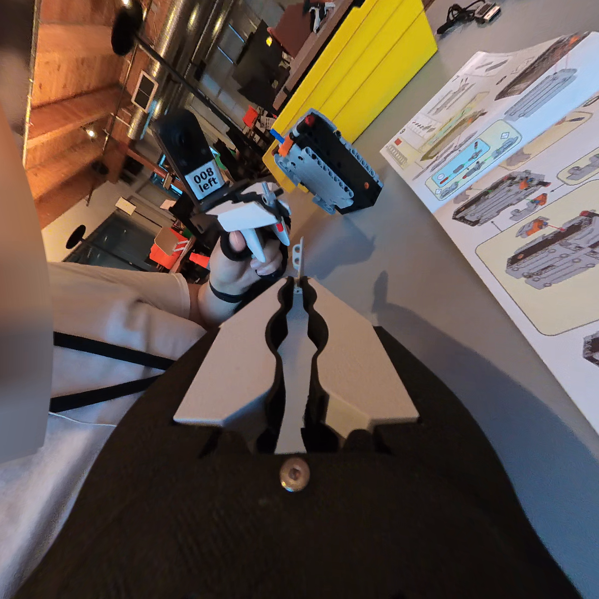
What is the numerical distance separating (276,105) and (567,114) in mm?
1578

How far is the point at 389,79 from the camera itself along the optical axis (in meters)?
0.362

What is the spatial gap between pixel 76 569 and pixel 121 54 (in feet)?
10.731

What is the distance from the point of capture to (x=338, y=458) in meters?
0.053

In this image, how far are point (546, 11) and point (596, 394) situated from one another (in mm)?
328

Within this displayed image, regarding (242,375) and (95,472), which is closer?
(95,472)

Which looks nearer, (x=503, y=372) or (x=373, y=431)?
(x=373, y=431)

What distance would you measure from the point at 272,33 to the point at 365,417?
2.980m

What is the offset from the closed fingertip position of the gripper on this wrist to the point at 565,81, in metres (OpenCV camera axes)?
(0.168, -0.123, 0.004)

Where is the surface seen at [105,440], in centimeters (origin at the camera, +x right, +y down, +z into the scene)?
(-19.9, 14.4, 25.7)

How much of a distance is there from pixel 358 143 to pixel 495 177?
291 millimetres

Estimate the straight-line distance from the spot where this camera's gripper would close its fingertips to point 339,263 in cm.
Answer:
13.8

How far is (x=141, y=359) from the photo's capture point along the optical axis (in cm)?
31.4

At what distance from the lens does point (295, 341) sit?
0.275 meters

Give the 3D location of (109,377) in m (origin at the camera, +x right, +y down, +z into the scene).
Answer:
(-0.217, 0.089, 0.287)

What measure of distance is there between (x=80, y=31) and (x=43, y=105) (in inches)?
47.01

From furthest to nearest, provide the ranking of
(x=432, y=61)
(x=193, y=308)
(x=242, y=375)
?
(x=193, y=308) > (x=432, y=61) > (x=242, y=375)

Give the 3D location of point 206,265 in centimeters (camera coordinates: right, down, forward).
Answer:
(-56.8, -21.2, 154.2)

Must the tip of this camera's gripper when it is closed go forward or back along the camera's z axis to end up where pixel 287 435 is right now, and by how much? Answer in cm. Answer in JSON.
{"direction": "forward", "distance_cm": 6.1}

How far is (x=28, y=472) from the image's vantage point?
0.225 m

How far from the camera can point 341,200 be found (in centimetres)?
28.9

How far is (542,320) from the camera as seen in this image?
0.119 m

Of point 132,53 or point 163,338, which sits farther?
point 132,53

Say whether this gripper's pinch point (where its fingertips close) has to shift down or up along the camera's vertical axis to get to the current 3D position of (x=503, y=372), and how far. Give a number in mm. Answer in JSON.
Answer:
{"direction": "down", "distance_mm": 49}

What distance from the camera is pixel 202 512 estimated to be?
0.045m

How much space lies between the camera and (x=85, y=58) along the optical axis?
4074mm

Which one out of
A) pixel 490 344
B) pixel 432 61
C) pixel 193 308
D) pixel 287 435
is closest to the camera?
pixel 490 344
